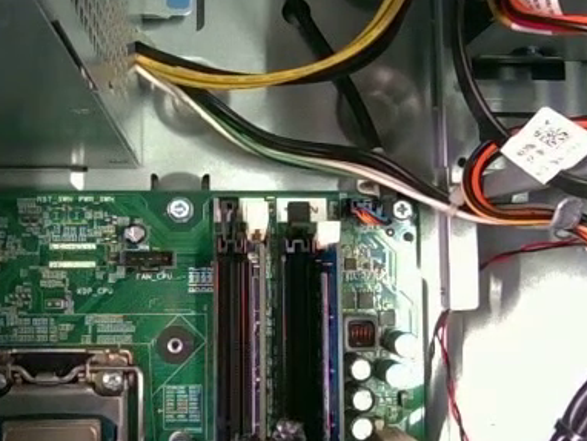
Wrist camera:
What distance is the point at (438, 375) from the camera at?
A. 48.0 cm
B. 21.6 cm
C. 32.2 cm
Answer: B
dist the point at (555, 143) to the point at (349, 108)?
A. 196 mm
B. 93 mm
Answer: B
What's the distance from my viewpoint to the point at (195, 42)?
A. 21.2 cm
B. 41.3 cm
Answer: A
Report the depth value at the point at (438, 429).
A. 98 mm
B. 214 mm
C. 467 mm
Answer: B
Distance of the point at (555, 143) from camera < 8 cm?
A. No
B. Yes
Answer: A
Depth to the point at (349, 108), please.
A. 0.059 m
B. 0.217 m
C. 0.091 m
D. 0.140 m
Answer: B
